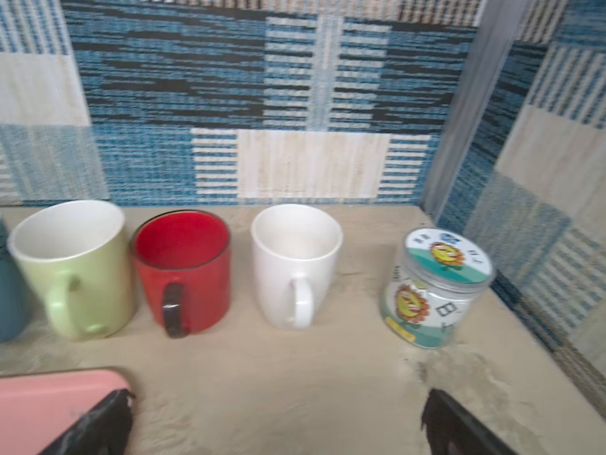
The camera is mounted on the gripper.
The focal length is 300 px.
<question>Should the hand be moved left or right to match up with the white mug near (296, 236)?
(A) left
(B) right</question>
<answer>B</answer>
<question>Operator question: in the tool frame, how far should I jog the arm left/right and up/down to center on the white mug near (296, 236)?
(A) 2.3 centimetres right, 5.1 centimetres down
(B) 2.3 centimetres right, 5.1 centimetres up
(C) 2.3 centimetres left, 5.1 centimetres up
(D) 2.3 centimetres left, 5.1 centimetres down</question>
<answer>A</answer>
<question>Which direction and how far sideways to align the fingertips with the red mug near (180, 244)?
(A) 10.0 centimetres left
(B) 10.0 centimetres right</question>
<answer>A</answer>
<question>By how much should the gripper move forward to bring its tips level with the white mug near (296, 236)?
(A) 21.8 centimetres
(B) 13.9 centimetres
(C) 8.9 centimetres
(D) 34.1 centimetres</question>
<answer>A</answer>
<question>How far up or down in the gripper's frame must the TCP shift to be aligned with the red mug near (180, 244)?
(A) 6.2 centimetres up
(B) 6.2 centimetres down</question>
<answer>B</answer>
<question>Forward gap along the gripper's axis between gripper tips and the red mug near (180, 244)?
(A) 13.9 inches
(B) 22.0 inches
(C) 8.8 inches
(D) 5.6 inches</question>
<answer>C</answer>
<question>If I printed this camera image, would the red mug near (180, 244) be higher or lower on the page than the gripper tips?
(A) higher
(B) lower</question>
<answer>A</answer>
